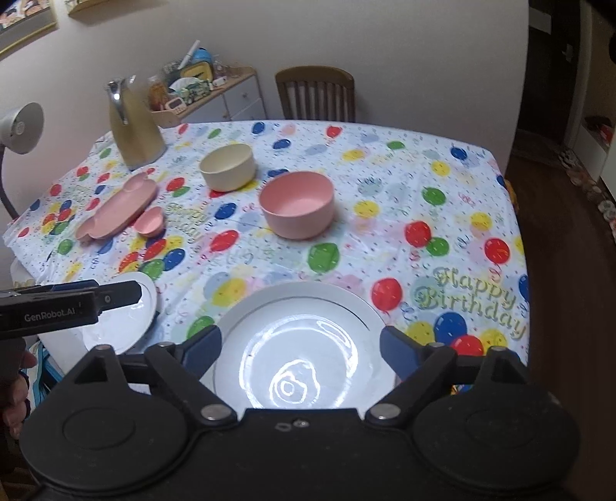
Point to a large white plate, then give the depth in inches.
(308, 308), 12.4 inches
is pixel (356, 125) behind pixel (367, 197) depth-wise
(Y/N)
Y
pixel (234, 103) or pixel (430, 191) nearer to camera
pixel (430, 191)
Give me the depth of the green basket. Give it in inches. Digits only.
green basket not found
